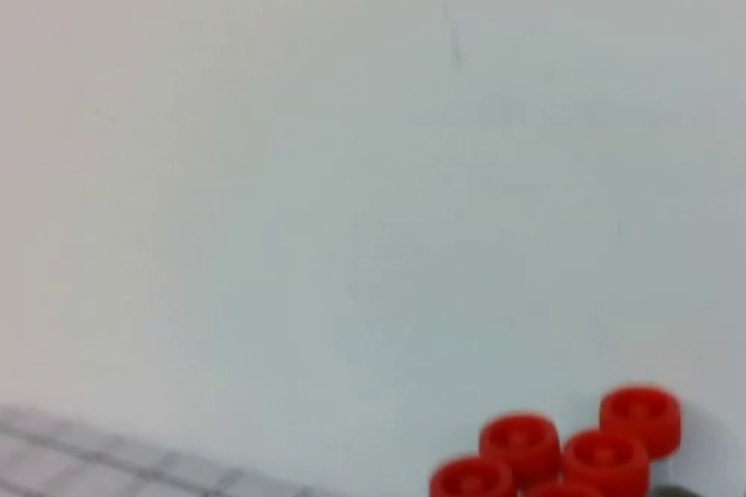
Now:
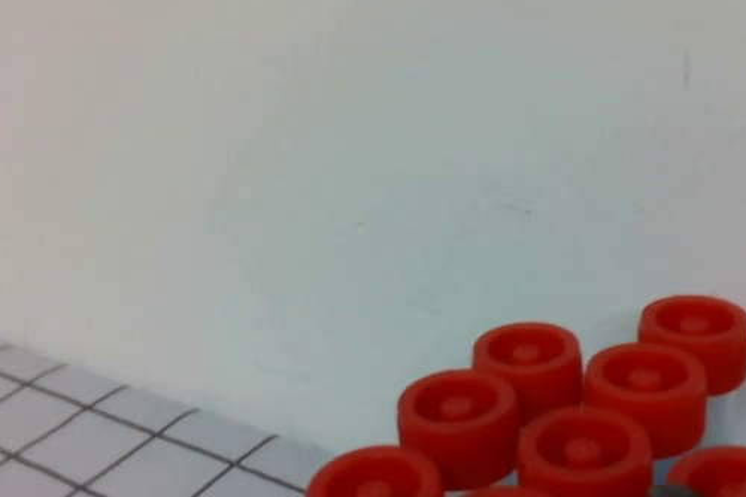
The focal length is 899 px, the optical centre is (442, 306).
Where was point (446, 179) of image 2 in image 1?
[447, 293]
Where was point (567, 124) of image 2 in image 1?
[537, 256]
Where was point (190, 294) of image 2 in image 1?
[236, 378]
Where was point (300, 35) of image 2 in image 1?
[328, 185]
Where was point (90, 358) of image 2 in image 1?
[146, 430]
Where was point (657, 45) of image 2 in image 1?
[599, 205]
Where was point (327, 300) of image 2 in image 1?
[354, 382]
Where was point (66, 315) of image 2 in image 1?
[125, 395]
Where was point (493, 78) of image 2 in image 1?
[480, 222]
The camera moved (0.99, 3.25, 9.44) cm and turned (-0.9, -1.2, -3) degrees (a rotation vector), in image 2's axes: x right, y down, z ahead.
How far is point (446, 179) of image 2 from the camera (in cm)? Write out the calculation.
In image 1: (447, 293)
Lens distortion: small
With the camera's turn undone = (447, 293) rotated by (0.9, 1.2, 3) degrees = (467, 280)
Shift in y = 280 - 179 = 101 px
Pixels from centre = 280 - 306 = -26 px
Depth = (focal length · move down - pixels from centre · move ahead) / shift = (899 · 3.25 - (-26) · 9.44) / 101 = (2921.75 - (-245.44)) / 101 = 3167.19 / 101 = 31.4 cm
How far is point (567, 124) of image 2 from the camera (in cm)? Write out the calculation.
In image 1: (537, 256)
Lens distortion: small
With the camera's turn undone = (537, 256) rotated by (0.9, 1.2, 3) degrees = (559, 247)
Shift in y = 247 - 124 = 123 px
Pixels from centre = 247 - 306 = -59 px
Depth = (focal length · move down - pixels from centre · move ahead) / shift = (899 · 3.25 - (-59) · 9.44) / 123 = (2921.75 - (-556.96)) / 123 = 3478.71 / 123 = 28.3 cm
